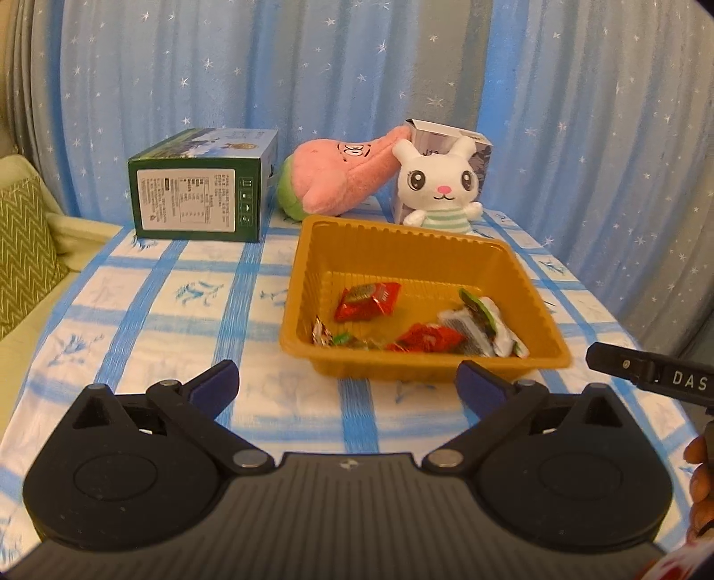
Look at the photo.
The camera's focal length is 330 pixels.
Compare the depth of the pink plush at x=339, y=172 and the yellow tray at x=402, y=241; which is closer to the camera?
Answer: yellow tray
Find the depth of the table at x=147, y=321. I need it in m. Digits only.
Answer: 0.313
The snacks at x=371, y=301 are how far from the camera (m)? Digits only.
Answer: 0.341
Could you estimate how far the point at x=531, y=397 is from the camera (m)? Digits only.
Answer: 0.079
Looking at this photo, is the white rabbit toy at x=440, y=190 or the point at x=535, y=250 farther from where the picture was taken?
Answer: point at x=535, y=250
camera-to-point at x=485, y=87 minus camera-to-point at x=272, y=331 (m)? Digits only.
Answer: 0.291
Which is closest to the camera between the point at x=426, y=358 and the green box at x=201, y=185?
Answer: point at x=426, y=358
